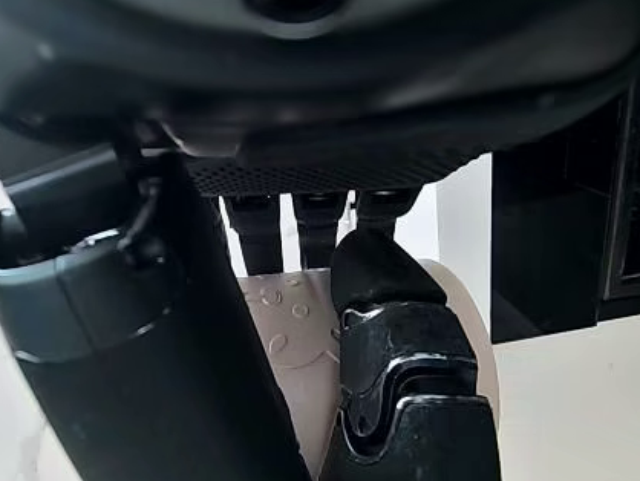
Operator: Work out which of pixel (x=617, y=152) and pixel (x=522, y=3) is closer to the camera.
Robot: pixel (x=522, y=3)
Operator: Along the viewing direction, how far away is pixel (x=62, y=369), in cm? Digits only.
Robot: 5.2
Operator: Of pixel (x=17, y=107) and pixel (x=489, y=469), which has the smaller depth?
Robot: pixel (x=17, y=107)
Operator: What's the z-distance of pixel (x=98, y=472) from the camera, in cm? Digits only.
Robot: 5.6
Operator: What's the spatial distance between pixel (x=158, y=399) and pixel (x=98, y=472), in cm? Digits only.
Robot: 1.4
